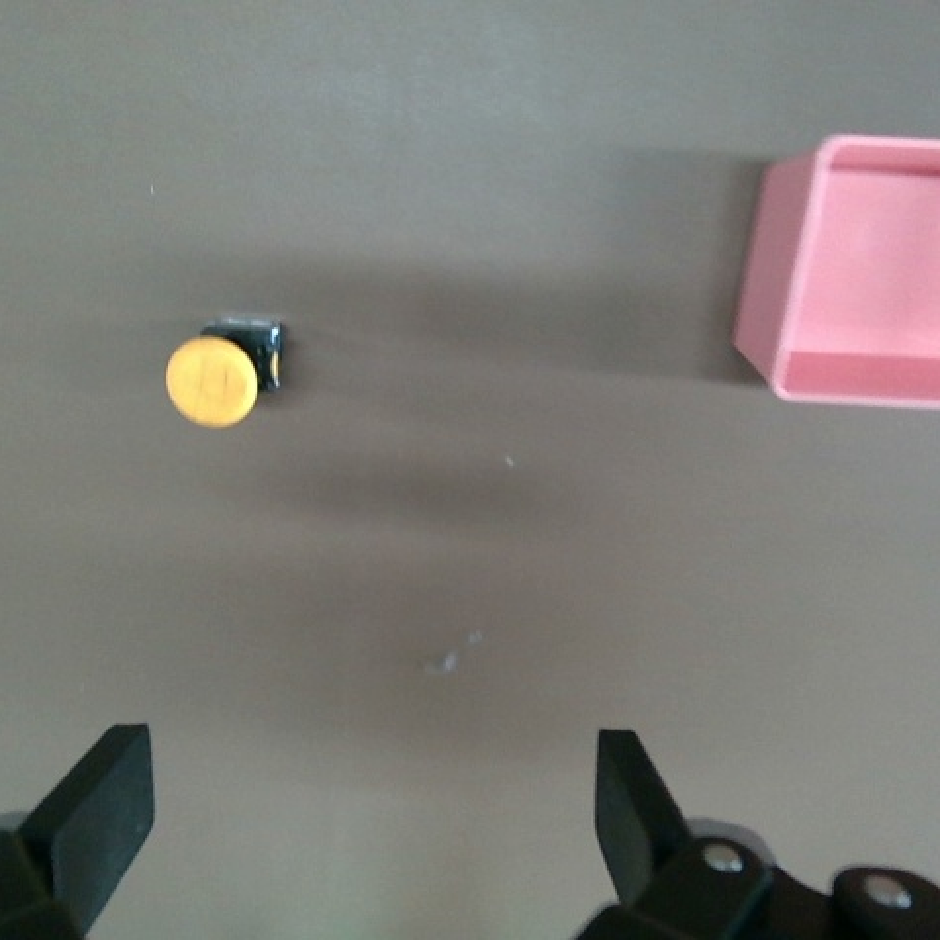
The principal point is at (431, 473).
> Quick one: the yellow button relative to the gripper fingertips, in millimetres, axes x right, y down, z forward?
(-83, -101, 160)
